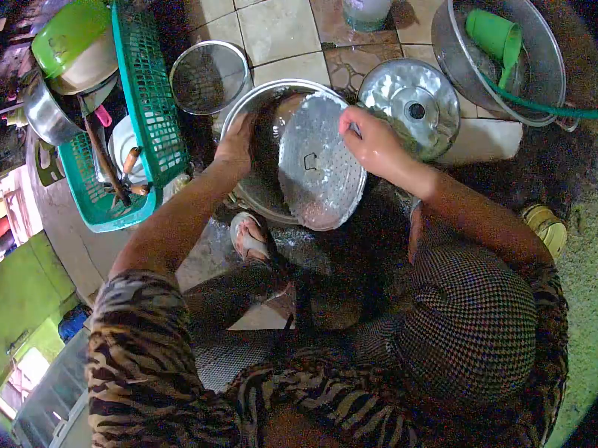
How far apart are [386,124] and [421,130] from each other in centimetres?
25.3

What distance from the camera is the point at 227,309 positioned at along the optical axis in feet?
1.667

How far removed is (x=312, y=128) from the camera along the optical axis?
0.430 metres

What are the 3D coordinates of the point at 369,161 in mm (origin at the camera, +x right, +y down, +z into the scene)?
(100, -88, 309)

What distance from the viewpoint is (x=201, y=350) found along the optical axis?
435mm

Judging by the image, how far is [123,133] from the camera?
15.60 inches

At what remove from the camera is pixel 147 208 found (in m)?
0.389

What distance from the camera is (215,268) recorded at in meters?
0.736

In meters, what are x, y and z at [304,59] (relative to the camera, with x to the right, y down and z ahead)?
(0.019, -0.414, 0.472)

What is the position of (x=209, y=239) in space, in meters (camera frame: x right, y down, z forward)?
(-0.281, 0.049, 0.688)

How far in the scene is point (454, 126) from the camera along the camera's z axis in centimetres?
43.1

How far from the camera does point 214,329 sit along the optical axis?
48.5 centimetres

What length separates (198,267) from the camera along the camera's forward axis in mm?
755
